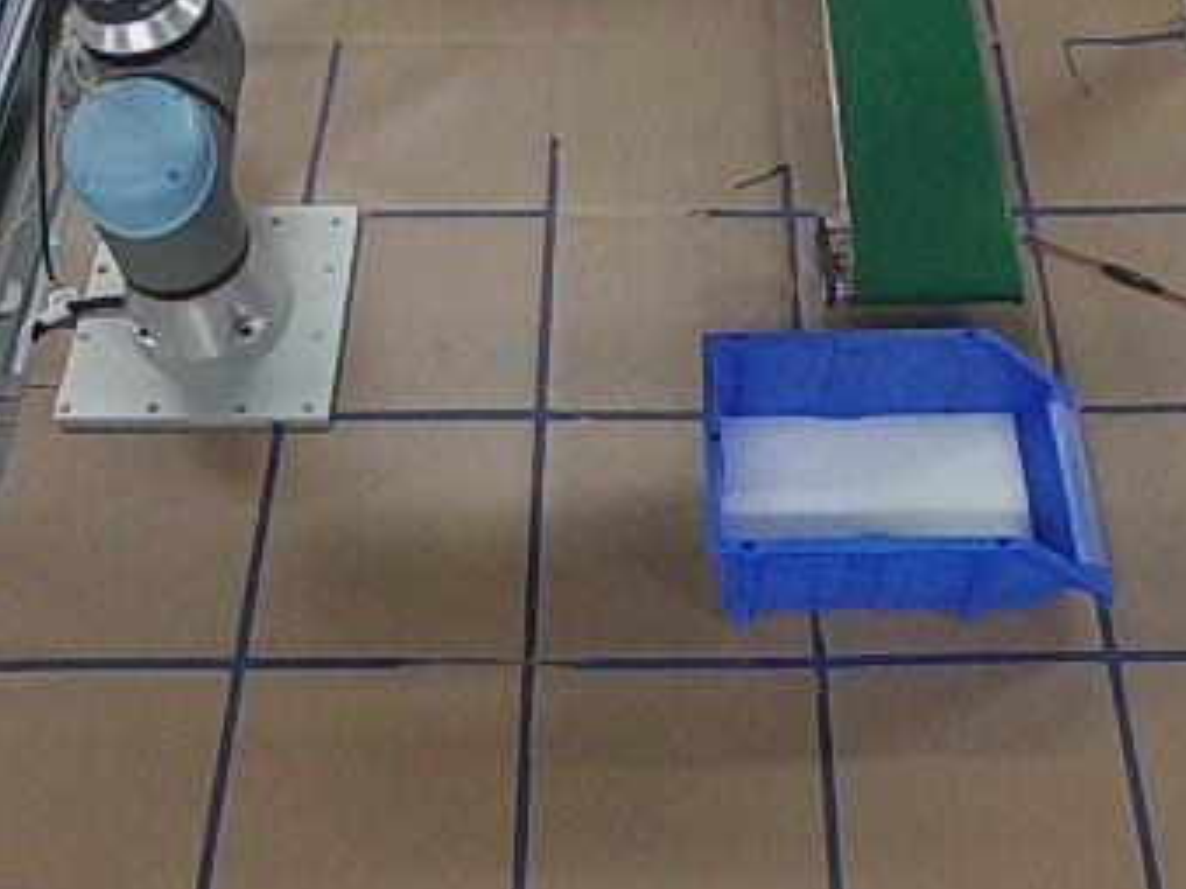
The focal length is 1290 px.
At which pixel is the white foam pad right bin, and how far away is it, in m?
(778, 474), 1.112 m
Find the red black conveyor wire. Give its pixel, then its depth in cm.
(1121, 274), 125.5 cm
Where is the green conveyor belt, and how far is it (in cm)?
(925, 204), 121.3 cm
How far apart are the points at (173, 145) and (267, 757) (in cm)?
49.4
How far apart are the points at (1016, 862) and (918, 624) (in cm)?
20.3
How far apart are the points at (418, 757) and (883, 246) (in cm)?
60.9
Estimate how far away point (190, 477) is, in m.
1.15
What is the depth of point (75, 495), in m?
1.15
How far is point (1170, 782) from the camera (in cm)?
100.6
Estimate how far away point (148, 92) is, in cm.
104.7
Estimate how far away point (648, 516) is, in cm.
112.9
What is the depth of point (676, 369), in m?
1.20
